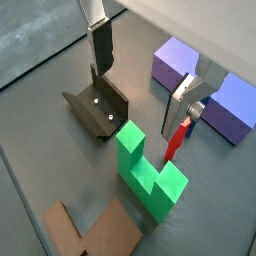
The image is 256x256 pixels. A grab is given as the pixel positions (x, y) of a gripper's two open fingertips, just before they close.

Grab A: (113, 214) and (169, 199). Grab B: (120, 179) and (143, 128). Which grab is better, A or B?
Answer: B

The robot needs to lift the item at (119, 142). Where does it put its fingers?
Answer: [[117, 174], [151, 139]]

